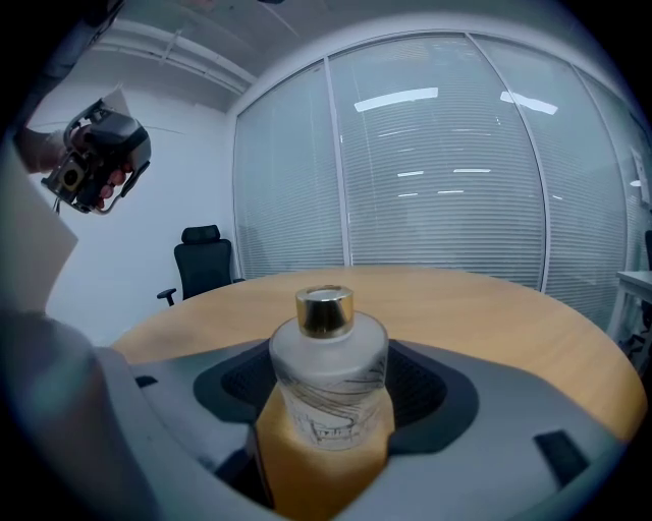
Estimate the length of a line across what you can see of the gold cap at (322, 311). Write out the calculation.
Actual size ≈ 2.8 cm
Edges: (297, 313), (353, 310)
Size in pixels = √((353 - 297)² + (313 - 310)²) = 56 px
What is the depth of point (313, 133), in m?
0.812
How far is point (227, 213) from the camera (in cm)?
130.2
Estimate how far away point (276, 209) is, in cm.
103.4
